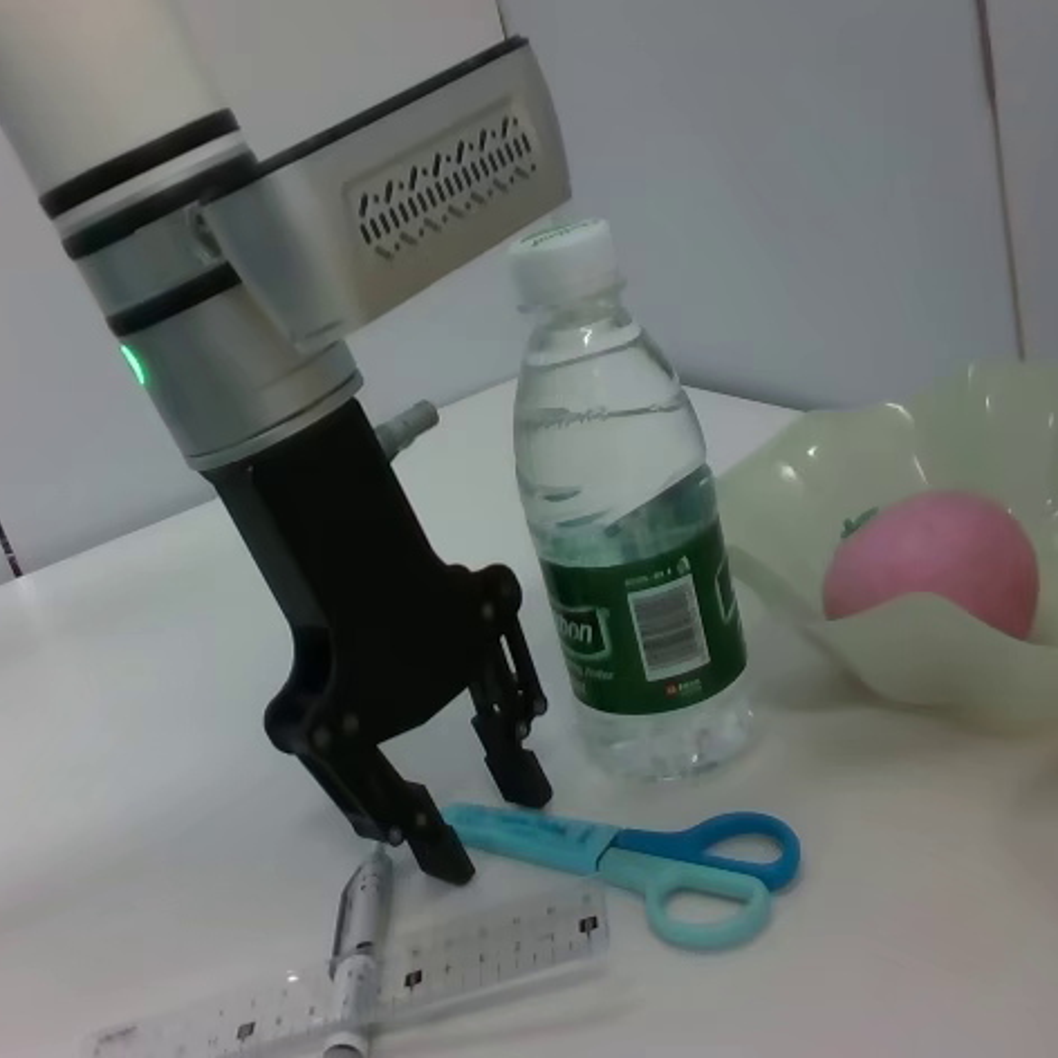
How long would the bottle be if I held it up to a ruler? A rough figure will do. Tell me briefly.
Looks like 18 centimetres.
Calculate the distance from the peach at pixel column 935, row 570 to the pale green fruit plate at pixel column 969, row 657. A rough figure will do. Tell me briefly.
roughly 4 centimetres
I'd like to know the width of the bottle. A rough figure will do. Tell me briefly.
Roughly 6 centimetres.
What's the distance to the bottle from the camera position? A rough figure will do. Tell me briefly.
It's about 40 centimetres away.
